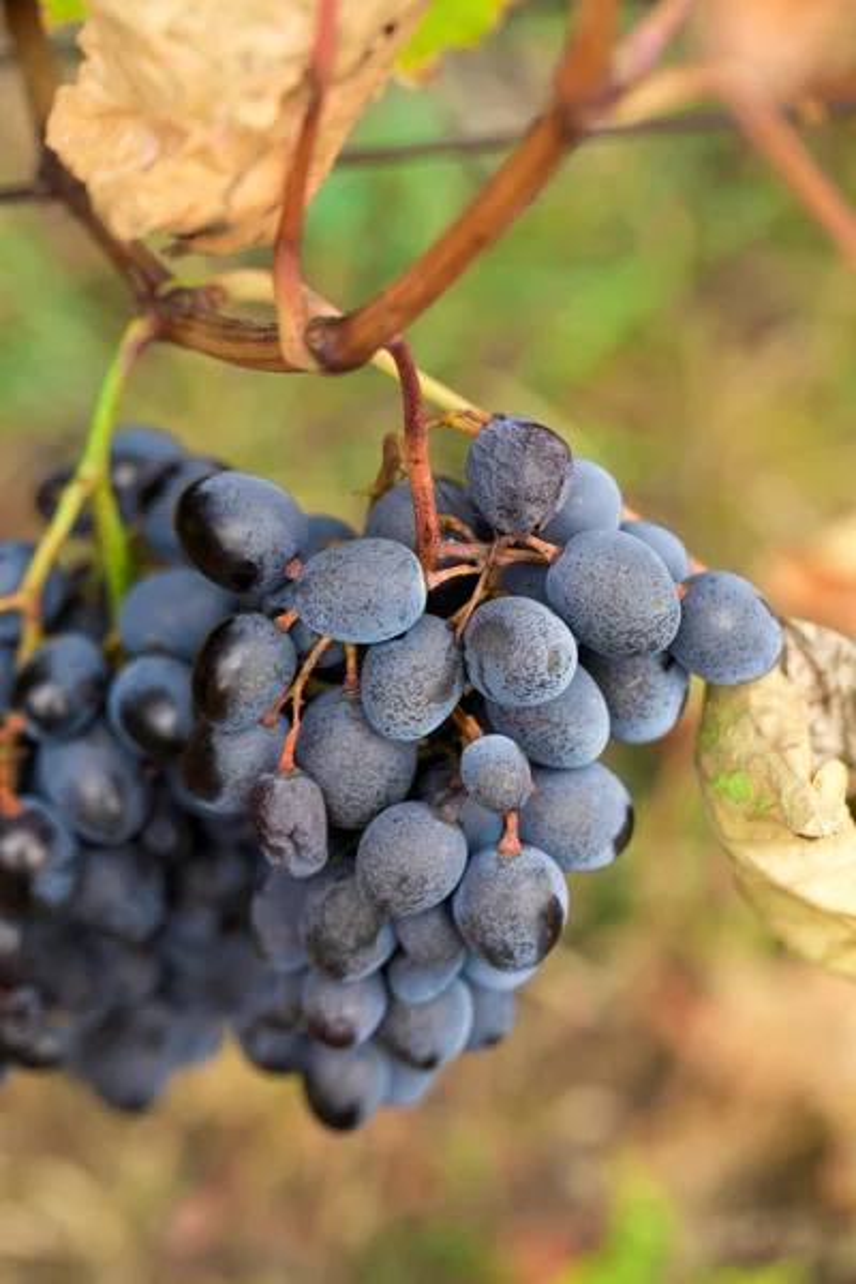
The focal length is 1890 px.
Taking depth into account, what's the distance between the brown vine stem seen at (418, 456) and the single grape seen at (352, 760)? Report lengths in cm.
4.3
Ignore everything else; how wide is the dark purple grape seen at (240, 531)? Report lengths in cm.
1.5
Give me the depth of the single grape seen at (352, 760). Report lengths in cm.
25.4
The brown vine stem seen at (418, 456) — how long is it? Report lengths in cm.
3.0
what depth is the dark purple grape seen at (240, 531) at
Report lengths in cm.
25.3
